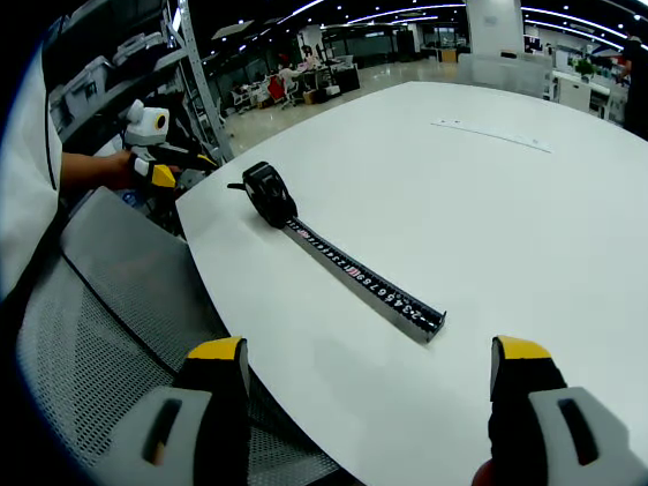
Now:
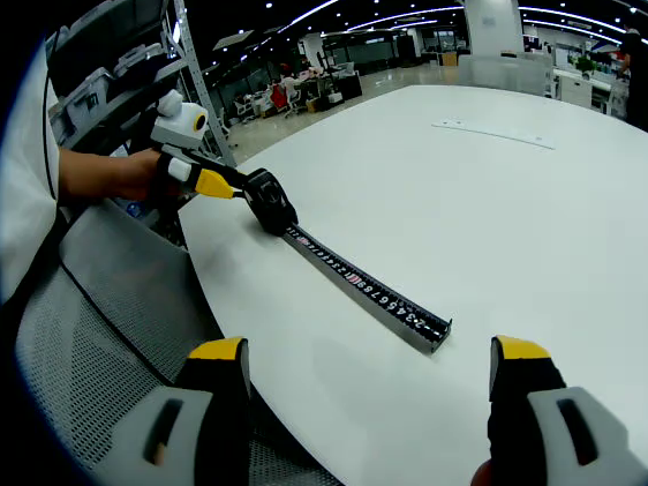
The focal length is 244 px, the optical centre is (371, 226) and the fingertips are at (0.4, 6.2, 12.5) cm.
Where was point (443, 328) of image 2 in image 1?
[437, 319]
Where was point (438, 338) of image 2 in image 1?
[433, 329]
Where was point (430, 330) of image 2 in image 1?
[425, 321]
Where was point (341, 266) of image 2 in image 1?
[341, 259]
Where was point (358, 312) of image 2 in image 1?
[356, 303]
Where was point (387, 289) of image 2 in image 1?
[385, 281]
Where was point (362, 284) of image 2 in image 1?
[361, 277]
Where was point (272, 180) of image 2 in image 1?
[274, 174]
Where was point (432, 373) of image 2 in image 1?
[428, 363]
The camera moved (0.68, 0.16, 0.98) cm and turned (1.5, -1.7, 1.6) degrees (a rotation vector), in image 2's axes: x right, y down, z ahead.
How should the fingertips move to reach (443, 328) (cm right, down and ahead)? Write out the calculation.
Match in image 1: (437, 319)
Lens distortion: small
Corrected for the turn = (437, 319) rotated by (-1.5, 1.7, -1.6) degrees = (448, 325)
Disparity in x = 448 − 443 = 5 px, too small to triangulate
Depth by eye ≈ 17.0 cm
Right of the camera ≈ 5.5 cm
Down from the camera ≈ 7.8 cm
Offset = (right, down, depth) − fingertips = (5.5, 7.8, 17.0) − (0.4, 6.2, 12.5) = (5.1, 1.6, 4.5) cm
Between the fingers? no
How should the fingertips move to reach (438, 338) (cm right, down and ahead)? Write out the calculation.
Match in image 1: (433, 329)
Lens distortion: too large to triangulate
Depth by eye ≈ 16.5 cm
Right of the camera ≈ 5.1 cm
Down from the camera ≈ 8.4 cm
Offset = (right, down, depth) − fingertips = (5.1, 8.4, 16.5) − (0.4, 6.2, 12.5) = (4.7, 2.2, 4.0) cm
Between the fingers? no
